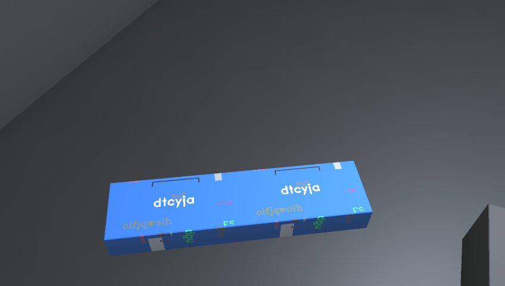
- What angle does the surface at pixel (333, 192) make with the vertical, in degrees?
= 90
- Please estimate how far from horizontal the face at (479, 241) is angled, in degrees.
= 90
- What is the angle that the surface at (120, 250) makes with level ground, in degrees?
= 90
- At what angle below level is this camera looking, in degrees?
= 48
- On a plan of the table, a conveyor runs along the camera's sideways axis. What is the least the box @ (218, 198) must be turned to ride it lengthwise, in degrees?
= 8
